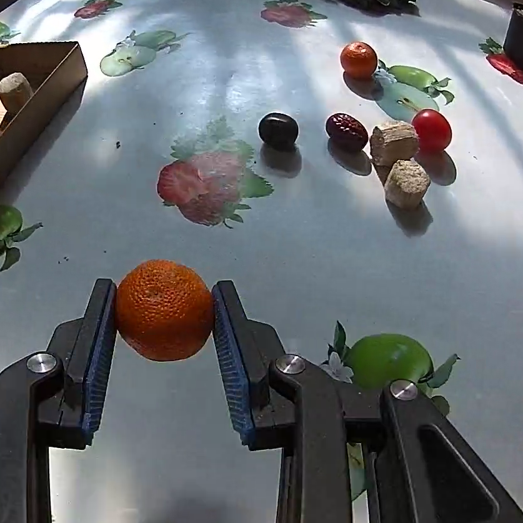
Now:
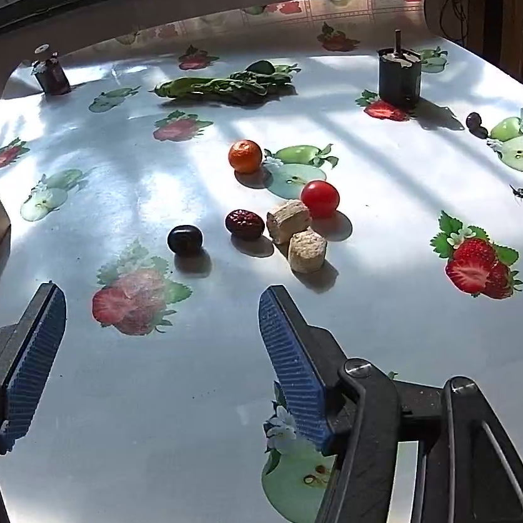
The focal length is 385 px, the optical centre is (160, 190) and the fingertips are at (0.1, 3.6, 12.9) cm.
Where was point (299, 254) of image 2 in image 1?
[399, 184]
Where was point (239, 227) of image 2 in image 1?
[340, 133]
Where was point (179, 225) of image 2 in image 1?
[274, 112]
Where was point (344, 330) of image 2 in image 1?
[424, 288]
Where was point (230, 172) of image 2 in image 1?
[339, 72]
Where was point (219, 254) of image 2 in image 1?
[312, 157]
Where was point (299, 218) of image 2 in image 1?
[407, 144]
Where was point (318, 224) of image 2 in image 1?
[423, 159]
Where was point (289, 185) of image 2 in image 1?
[399, 106]
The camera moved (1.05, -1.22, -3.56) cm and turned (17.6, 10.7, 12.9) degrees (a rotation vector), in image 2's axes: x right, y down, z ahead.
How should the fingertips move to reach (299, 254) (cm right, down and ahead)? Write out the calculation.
Same point in image 1: (399, 184)
Lens distortion: too large to triangulate
Estimated depth: about 25.3 cm
Right of the camera: about 9.7 cm
Down from the camera: about 4.5 cm
From the fingertips = (right, down, depth) - fingertips = (9.7, 4.5, 25.3) - (0.1, 3.6, 12.9) = (9.6, 0.9, 12.4) cm
Between the fingers? no
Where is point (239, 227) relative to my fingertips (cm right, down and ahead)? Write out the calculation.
Same point in image 1: (340, 133)
Lens distortion: too large to triangulate
Estimated depth: about 29.5 cm
Right of the camera: about 6.2 cm
Down from the camera: about 2.9 cm
From the fingertips = (right, down, depth) - fingertips = (6.2, 2.9, 29.5) - (0.1, 3.6, 12.9) = (6.1, -0.7, 16.6) cm
Between the fingers? no
